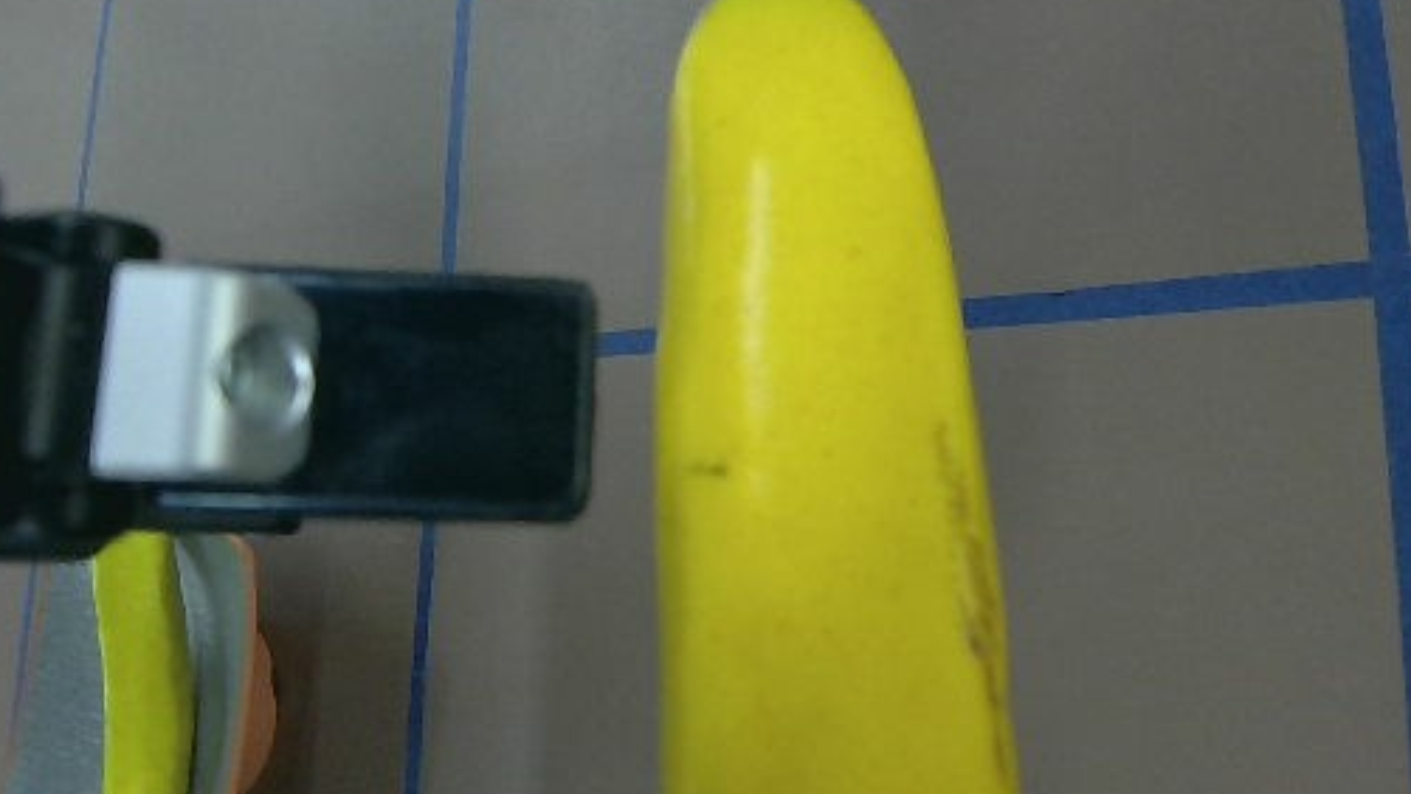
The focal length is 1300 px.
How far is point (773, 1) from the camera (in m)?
0.182
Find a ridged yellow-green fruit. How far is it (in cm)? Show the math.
Position in the image: (829, 595)
Opposite edges: (658, 428), (976, 420)
Span in the image = sqrt((976 - 658)**2 + (428 - 420)**2) = 318 px
Actual span ~ 3.8 cm
Distance = focal length * actual span / span in the image = 1300 * 3.8 / 318 = 15.5 cm
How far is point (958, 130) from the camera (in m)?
0.438
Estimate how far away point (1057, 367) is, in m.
0.400
